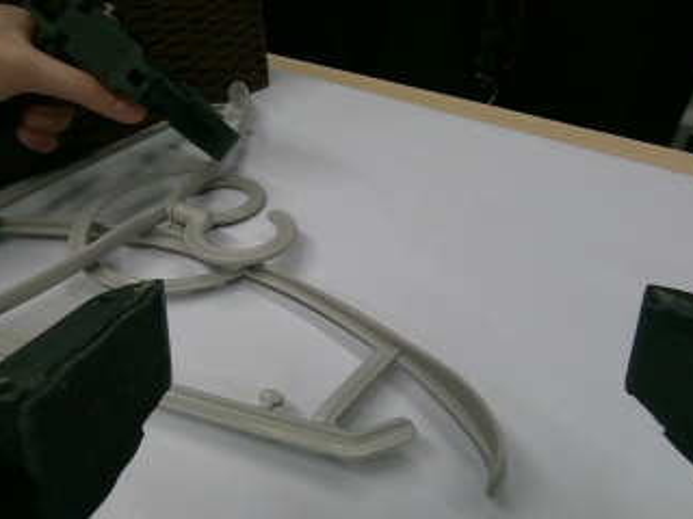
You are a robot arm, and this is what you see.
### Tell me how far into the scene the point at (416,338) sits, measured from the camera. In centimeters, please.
23.4 cm.

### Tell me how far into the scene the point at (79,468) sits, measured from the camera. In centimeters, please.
6.3 cm.

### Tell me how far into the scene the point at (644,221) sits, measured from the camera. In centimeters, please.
30.4 cm.

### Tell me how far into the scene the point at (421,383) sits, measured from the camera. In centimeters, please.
20.8 cm.

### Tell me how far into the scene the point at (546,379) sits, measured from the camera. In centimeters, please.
21.2 cm.

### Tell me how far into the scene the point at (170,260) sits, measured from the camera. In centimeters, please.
29.0 cm.

